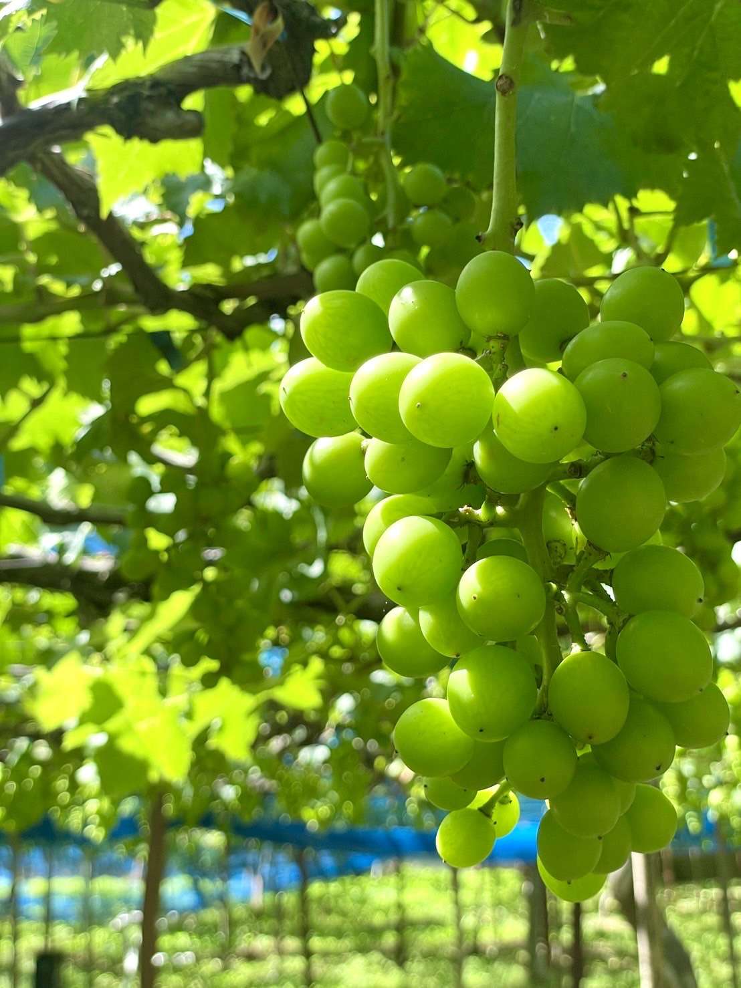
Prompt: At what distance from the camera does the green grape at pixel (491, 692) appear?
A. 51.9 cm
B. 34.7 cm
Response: B.

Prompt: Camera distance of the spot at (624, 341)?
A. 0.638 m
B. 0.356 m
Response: B.

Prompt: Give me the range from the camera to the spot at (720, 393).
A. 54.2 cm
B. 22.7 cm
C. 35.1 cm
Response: C.

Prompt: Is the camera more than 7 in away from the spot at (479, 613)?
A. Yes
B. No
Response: A.

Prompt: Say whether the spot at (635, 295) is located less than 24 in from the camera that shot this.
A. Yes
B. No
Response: A.

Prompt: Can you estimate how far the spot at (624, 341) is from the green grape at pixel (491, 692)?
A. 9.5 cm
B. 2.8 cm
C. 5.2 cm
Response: A.

